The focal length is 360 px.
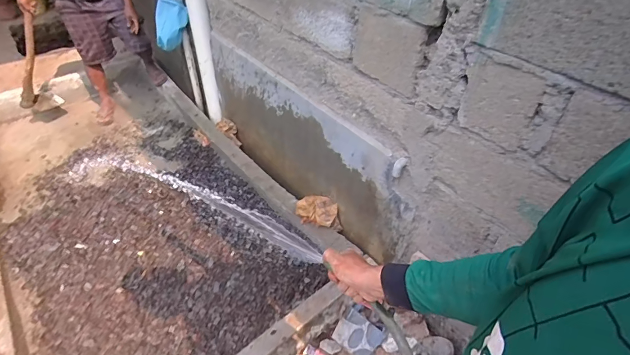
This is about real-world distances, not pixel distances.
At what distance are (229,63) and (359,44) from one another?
40.22 inches

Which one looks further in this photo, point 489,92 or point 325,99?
point 325,99

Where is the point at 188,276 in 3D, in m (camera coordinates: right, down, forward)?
(-0.516, 0.401, 1.513)

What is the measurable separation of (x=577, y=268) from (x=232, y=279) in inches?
54.59

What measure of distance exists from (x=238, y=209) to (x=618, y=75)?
32.09 inches

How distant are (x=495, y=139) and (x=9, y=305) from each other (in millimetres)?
1794

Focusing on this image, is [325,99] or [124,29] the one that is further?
[124,29]

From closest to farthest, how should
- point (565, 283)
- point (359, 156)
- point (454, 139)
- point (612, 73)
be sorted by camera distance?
1. point (565, 283)
2. point (612, 73)
3. point (454, 139)
4. point (359, 156)

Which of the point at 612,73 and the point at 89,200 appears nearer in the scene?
the point at 612,73

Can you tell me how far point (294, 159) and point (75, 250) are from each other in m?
1.04

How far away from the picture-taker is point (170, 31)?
7.224ft

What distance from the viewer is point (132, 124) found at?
239.6 cm

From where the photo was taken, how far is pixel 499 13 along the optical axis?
76.3cm

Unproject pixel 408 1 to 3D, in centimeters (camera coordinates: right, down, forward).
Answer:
(24.7, -46.7, 92.4)

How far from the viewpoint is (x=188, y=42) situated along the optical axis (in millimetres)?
2271

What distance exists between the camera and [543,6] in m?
0.70

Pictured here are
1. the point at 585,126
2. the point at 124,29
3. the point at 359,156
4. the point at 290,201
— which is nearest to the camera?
the point at 585,126

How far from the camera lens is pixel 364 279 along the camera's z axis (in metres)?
0.61

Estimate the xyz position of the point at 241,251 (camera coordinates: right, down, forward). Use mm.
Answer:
(-319, 319, 1592)

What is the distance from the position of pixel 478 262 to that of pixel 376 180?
2.703 ft

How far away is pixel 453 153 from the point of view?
1003 millimetres

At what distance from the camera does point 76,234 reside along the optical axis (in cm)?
171.3

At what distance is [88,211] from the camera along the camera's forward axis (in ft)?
5.99
